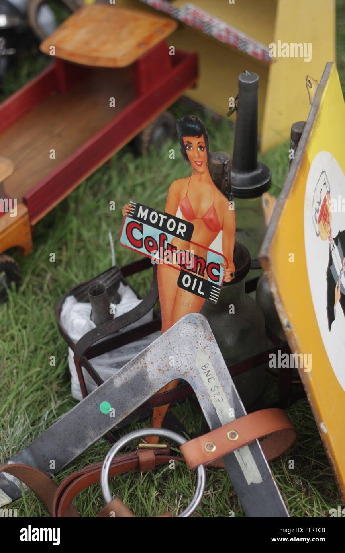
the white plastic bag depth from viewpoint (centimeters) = 118.5
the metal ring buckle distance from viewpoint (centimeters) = 103.6
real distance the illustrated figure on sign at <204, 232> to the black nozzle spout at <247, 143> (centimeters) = 13.2
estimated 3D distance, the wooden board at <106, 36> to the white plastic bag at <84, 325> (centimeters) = 59.0
